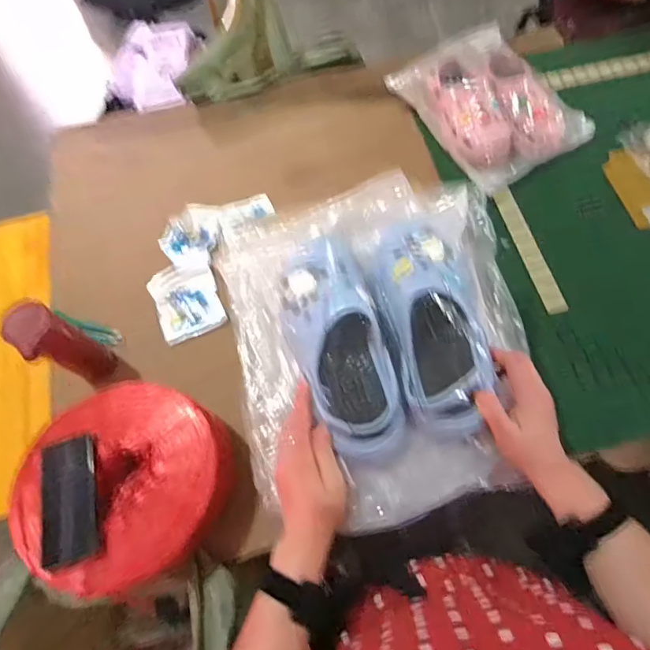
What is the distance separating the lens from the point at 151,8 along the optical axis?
2358mm

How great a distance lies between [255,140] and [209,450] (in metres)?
0.81

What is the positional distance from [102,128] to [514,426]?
1.09 meters

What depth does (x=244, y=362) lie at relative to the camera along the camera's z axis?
24.12 inches

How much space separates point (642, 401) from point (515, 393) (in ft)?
1.46

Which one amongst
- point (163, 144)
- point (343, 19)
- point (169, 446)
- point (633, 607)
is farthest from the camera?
point (343, 19)

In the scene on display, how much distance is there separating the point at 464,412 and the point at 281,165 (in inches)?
36.30

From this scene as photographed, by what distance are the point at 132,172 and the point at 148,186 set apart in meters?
0.05

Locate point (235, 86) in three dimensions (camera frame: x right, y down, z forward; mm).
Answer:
(-220, -588, 1149)

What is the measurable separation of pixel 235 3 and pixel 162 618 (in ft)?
4.72

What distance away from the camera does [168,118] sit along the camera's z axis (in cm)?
113.7

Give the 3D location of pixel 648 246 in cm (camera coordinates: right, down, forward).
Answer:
(65.2, -16.0, 94.2)

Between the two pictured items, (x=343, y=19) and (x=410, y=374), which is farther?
(x=343, y=19)

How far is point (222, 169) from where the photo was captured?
1.20 metres

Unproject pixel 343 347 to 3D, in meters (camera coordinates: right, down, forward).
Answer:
(0.019, 0.023, 0.506)

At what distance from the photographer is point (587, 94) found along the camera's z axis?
99.0 cm

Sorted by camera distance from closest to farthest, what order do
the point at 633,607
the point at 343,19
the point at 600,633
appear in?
the point at 600,633
the point at 633,607
the point at 343,19

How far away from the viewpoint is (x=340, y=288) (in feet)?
1.74

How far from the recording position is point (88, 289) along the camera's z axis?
46.28 inches

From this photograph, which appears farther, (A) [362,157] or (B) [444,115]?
(A) [362,157]

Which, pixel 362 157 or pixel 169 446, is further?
pixel 362 157

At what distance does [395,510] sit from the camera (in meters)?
0.52

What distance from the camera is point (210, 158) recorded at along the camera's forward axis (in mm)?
1190
